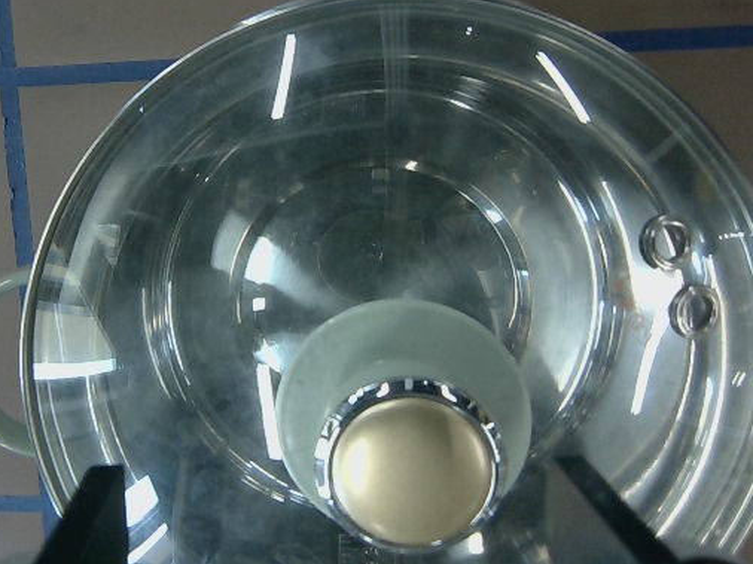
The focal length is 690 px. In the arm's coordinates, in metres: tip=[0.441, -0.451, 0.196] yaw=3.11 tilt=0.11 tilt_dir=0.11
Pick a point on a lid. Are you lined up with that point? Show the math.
Lid: at (322, 167)
Where the gripper would land: (332, 473)
Error right in the image ≈ -0.008 m
Error up in the image ≈ 0.067 m
Image right, in the arm's axes = (cos(yaw), sin(yaw)) = (cos(3.11), sin(3.11)) = (-1.000, 0.032)
Image up, in the arm's axes = (-sin(yaw), cos(yaw)) = (-0.032, -1.000)
Move = error right * image right + error up * image up = -0.008 * (-1.000, 0.032) + 0.067 * (-0.032, -1.000) = (0.006, -0.067) m
Target = tip + move = (0.441, -0.451) + (0.006, -0.067) = (0.447, -0.518) m
Length of the move = sqrt(0.006^2 + (-0.067)^2) = 0.067 m
Lined up (within 0.02 m)? 0.067 >= 0.02, so no
